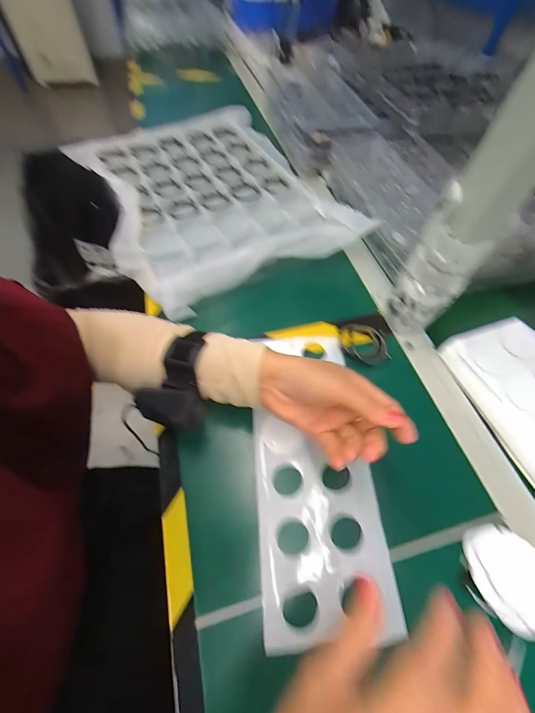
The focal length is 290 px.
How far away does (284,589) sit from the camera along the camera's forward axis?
0.771ft

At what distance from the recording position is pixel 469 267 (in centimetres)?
26.9

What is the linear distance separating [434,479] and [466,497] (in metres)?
0.030

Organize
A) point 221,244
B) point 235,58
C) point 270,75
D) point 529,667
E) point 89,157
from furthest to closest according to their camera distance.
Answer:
1. point 235,58
2. point 270,75
3. point 89,157
4. point 221,244
5. point 529,667

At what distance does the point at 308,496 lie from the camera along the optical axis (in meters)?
0.270

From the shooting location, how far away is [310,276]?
1.345 feet

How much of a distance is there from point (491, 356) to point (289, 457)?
246 millimetres

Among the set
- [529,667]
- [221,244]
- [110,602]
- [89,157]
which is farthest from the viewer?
[89,157]

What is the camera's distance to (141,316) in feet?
1.001

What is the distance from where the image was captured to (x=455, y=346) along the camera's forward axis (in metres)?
0.337

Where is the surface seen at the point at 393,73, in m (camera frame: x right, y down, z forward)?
(0.293, -0.657, 0.672)

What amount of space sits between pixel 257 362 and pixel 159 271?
0.688 feet

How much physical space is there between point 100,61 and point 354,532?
2.966m

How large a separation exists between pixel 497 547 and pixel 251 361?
261 mm

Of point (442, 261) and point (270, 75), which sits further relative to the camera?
point (270, 75)

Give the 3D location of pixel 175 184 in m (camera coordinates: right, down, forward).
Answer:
(-0.160, -0.302, 0.507)

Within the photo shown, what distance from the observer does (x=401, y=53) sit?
2.083 ft

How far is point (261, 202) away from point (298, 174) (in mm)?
140

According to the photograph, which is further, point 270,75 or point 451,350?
point 270,75

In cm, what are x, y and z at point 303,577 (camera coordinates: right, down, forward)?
(2.9, 18.1, 23.8)

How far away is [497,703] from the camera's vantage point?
134mm

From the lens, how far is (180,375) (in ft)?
0.910

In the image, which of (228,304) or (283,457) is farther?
(228,304)
